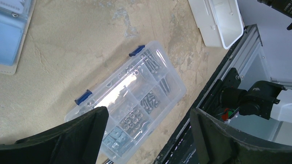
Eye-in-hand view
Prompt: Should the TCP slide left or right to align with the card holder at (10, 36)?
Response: Left.

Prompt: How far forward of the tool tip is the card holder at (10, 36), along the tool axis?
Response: 0.099 meters.

